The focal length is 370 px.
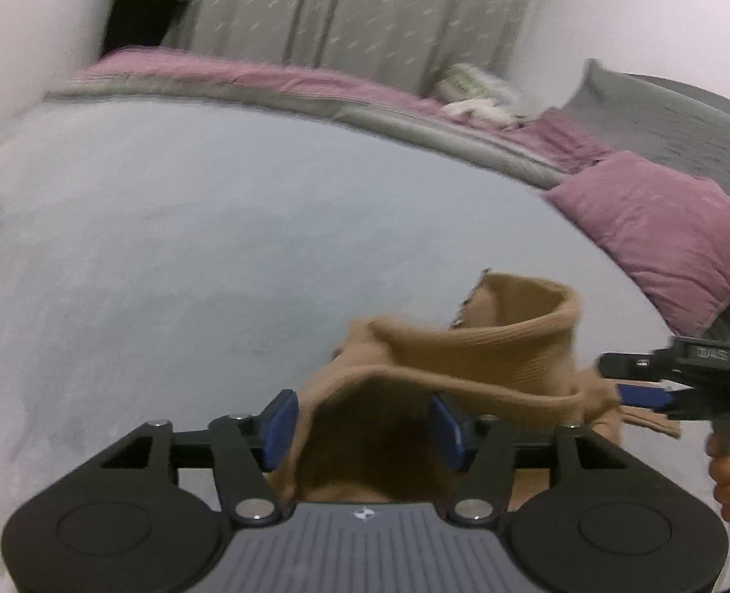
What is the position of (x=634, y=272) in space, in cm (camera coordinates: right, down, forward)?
(61.2, -6.2, 68.4)

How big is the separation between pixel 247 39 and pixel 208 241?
2.179 m

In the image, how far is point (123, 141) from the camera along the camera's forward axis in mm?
548

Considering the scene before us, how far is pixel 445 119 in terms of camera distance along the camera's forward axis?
1.027 m

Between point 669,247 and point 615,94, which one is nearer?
point 669,247

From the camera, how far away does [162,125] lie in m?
0.652

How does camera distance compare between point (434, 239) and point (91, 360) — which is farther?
point (434, 239)

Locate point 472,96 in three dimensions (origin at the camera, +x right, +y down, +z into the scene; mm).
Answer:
(580, -1091, 1756)

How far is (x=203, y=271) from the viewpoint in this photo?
0.337 m

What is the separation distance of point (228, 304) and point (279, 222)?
17.0 centimetres

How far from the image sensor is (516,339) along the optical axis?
0.542 ft

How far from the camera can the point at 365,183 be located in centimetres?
63.1

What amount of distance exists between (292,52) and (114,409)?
2365mm

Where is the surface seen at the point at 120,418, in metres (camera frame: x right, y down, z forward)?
(-0.161, 0.079, 0.197)

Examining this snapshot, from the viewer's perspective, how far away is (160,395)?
22.2cm

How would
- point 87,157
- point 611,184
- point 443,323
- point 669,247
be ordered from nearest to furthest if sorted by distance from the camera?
point 443,323 → point 87,157 → point 669,247 → point 611,184

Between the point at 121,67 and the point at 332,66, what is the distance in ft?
4.825

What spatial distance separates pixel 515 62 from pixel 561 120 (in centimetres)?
115.3

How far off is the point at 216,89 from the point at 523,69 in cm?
204.2

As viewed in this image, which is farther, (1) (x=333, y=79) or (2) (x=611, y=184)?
(1) (x=333, y=79)

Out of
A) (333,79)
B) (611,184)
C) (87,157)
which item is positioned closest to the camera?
(87,157)

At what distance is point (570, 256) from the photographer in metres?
0.675

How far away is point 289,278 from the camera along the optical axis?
36.6 cm
